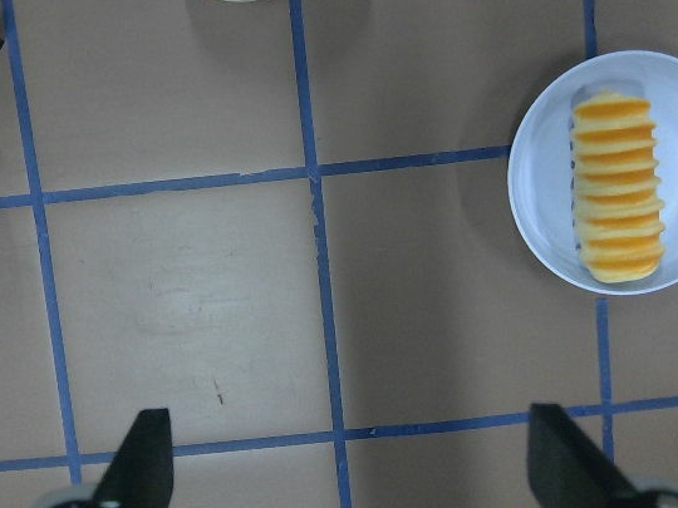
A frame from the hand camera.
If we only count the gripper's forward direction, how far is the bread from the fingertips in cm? Approximately 30.4 centimetres
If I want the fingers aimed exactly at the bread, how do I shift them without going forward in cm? 23.7 centimetres right and 1.0 centimetres up
